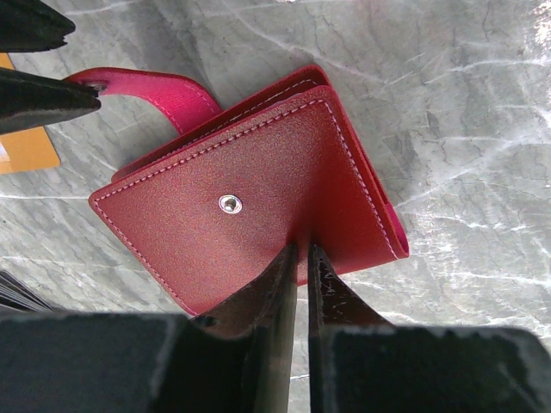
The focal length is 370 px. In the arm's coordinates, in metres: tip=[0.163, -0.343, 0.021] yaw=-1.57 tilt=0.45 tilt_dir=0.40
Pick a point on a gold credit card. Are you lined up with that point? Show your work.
Gold credit card: at (20, 151)
Going straight down, the gripper lands at: (310, 236)
Error right in the image ≈ -0.130 m
Error up in the image ≈ 0.031 m
Image right, in the arm's axes = (cos(yaw), sin(yaw)) = (cos(-1.57), sin(-1.57)) = (0.001, -1.000)
Image up, in the arm's axes = (-sin(yaw), cos(yaw)) = (1.000, 0.001)
Move = error right × image right + error up × image up = -0.130 × (0.001, -1.000) + 0.031 × (1.000, 0.001) = (0.031, 0.130) m
New position = tip + move = (0.163, -0.343) + (0.031, 0.130) = (0.194, -0.213) m
Distance to move = √(0.031² + 0.130²) = 0.134 m
Lined up (within 0.02 m)? 0.134 ≥ 0.02, so no
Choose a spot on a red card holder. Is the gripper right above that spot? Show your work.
Red card holder: at (273, 157)
Going straight down, the gripper lands at: (310, 236)
Error right in the image ≈ -0.008 m
Error up in the image ≈ 0.043 m
Image right, in the arm's axes = (cos(yaw), sin(yaw)) = (cos(-1.57), sin(-1.57)) = (0.001, -1.000)
Image up, in the arm's axes = (-sin(yaw), cos(yaw)) = (1.000, 0.001)
Move = error right × image right + error up × image up = -0.008 × (0.001, -1.000) + 0.043 × (1.000, 0.001) = (0.043, 0.008) m
New position = tip + move = (0.163, -0.343) + (0.043, 0.008) = (0.206, -0.335) m
Distance to move = √(0.043² + 0.008²) = 0.044 m
Lined up (within 0.02 m)? 0.044 ≥ 0.02, so no
